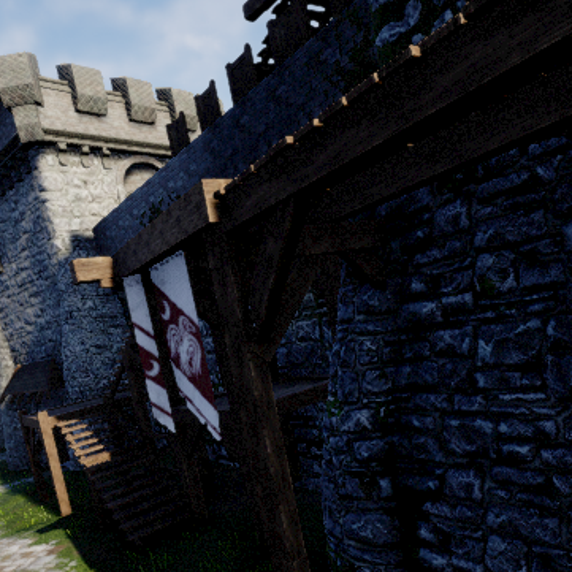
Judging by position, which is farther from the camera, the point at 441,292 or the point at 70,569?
the point at 70,569

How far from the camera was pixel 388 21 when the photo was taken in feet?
23.2

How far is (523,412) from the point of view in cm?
511

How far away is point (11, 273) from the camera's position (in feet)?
81.8

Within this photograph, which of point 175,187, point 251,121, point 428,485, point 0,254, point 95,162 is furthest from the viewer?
point 0,254

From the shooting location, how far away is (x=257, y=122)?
1286cm

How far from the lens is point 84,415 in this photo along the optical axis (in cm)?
1516

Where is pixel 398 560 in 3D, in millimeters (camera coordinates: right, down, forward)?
(1478, 3613, 6192)

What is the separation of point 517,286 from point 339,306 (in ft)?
8.46

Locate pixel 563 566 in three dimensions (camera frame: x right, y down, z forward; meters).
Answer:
(2.71, 2.75, 4.61)

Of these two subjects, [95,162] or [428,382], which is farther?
[95,162]

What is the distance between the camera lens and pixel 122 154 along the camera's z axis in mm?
24627

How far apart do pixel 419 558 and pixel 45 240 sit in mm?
20880

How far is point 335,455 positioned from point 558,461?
298 centimetres

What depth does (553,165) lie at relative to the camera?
5.16 m

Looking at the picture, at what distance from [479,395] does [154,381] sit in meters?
4.96

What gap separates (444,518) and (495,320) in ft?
7.93

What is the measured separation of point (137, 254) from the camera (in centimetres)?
734

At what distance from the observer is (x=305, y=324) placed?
515 inches

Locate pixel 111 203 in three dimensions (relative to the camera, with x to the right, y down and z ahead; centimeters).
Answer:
(-786, -350, 2361)

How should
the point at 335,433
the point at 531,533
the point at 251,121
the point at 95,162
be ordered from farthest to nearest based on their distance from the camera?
1. the point at 95,162
2. the point at 251,121
3. the point at 335,433
4. the point at 531,533

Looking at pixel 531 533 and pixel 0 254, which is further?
pixel 0 254

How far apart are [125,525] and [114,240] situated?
12438 mm
